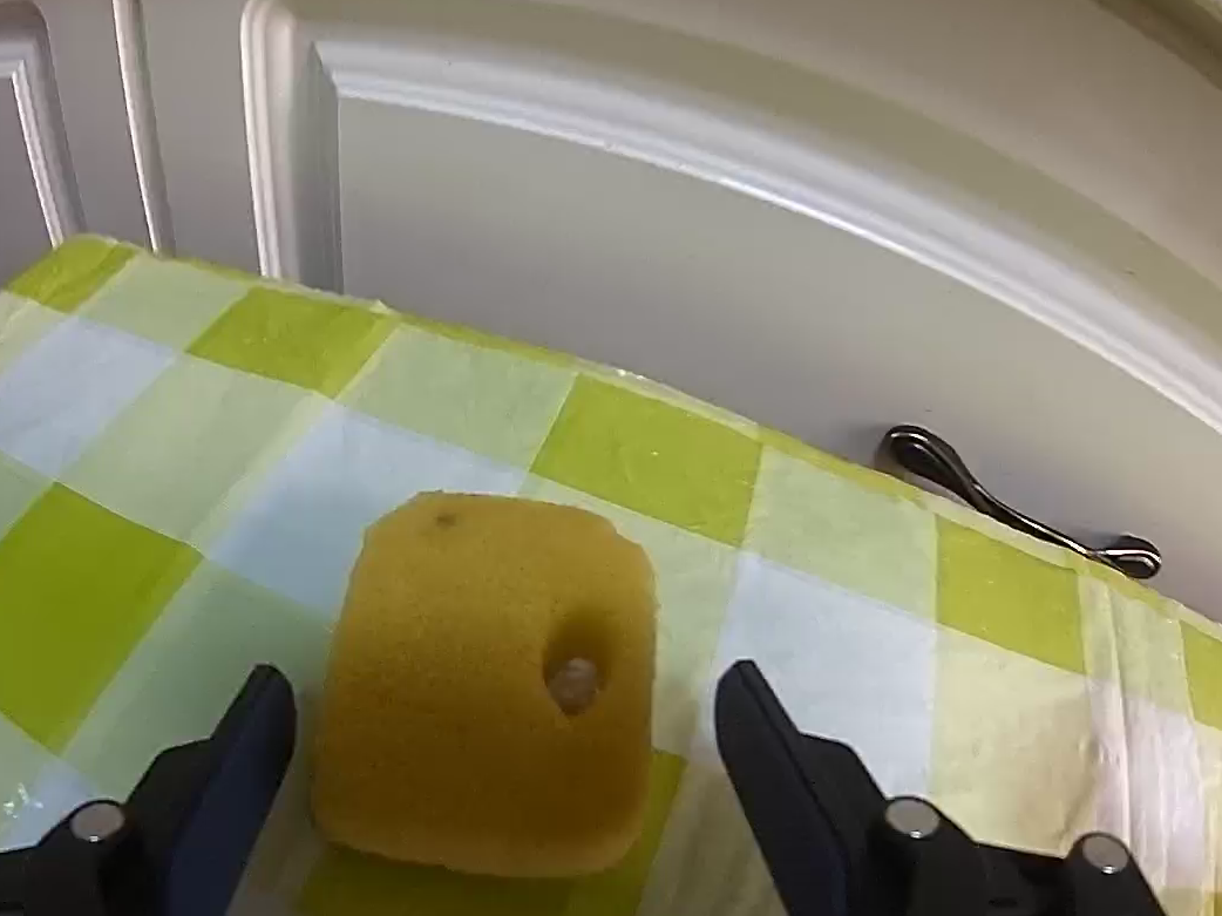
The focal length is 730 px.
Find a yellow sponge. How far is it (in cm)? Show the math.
Location: (487, 704)
Edges: (328, 665), (650, 704)
Size in pixels = sqrt((650 - 328)^2 + (704 - 665)^2) = 324 px
Real size ≈ 5.0 cm
Depth = focal length * real size / size in pixels = 730 * 5.0 / 324 = 11.3 cm
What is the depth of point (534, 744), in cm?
10.1
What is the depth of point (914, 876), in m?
0.062
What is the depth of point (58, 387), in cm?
18.3
